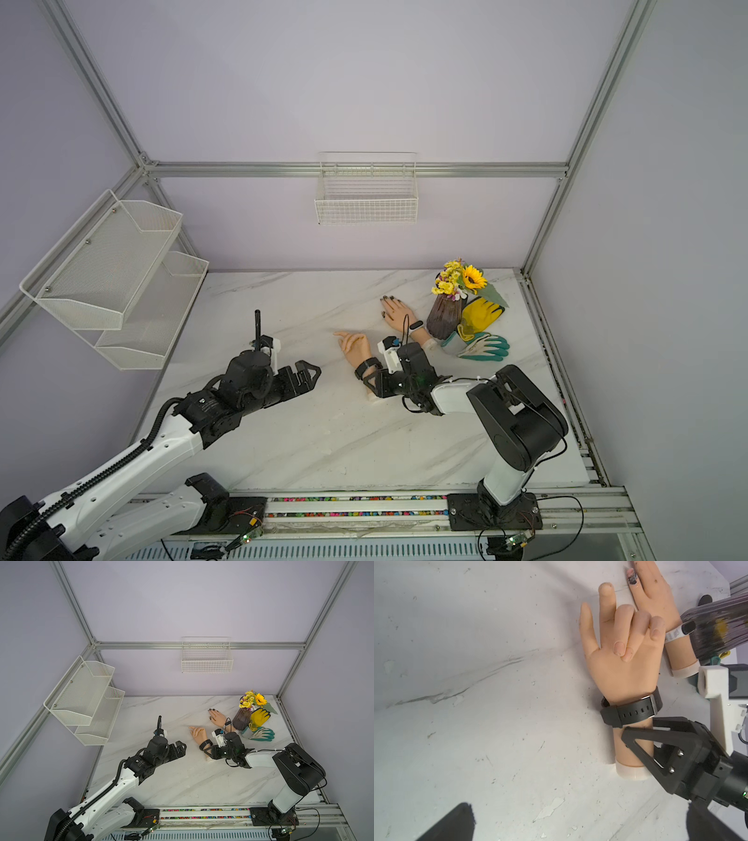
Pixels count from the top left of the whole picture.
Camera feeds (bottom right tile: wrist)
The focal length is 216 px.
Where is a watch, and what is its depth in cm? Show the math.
Location: (628, 712)
Opposite edges: (600, 715), (662, 702)
Size in pixels = √((662 − 600)² + (715 − 702)²) = 63 px
True size ≈ 7.4 cm
Distance from the camera = focal length × true size ÷ size in pixels = 216 × 7.4 ÷ 63 = 25.4 cm
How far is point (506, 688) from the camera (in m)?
0.228
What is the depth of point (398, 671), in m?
0.178
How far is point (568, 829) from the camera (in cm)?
24.8
